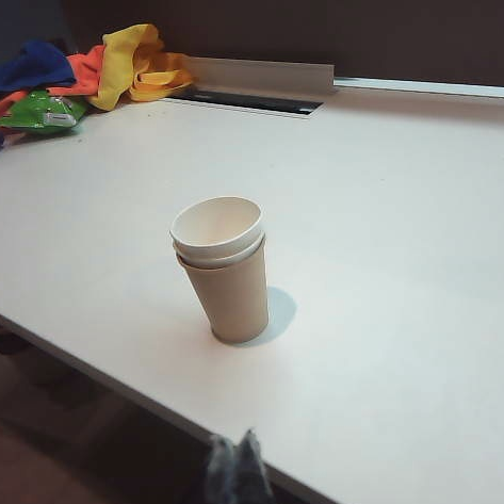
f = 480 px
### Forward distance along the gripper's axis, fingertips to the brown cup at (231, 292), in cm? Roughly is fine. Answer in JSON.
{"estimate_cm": 26}

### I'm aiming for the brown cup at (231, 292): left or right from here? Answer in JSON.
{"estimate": "left"}

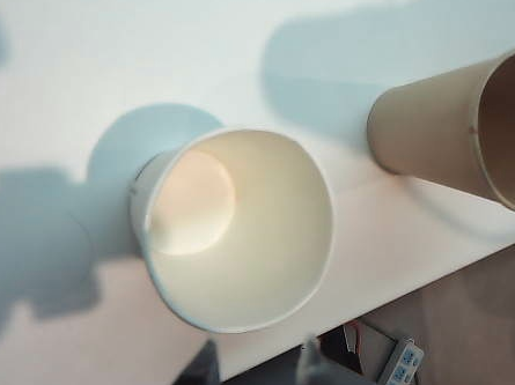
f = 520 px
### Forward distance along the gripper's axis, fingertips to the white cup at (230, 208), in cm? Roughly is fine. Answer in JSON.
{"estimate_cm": 16}

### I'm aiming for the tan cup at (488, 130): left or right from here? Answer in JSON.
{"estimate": "right"}

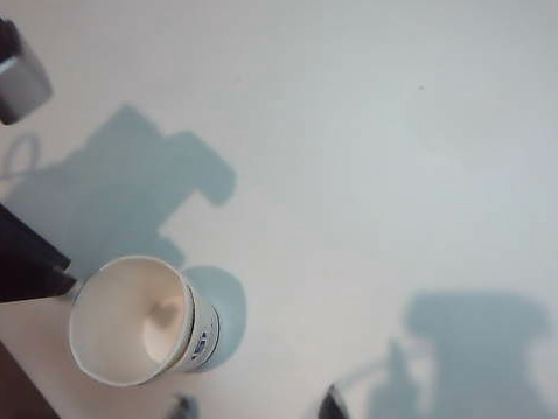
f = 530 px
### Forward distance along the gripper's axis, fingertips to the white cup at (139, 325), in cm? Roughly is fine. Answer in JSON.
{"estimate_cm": 23}

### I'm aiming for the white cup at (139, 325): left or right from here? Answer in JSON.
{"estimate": "left"}

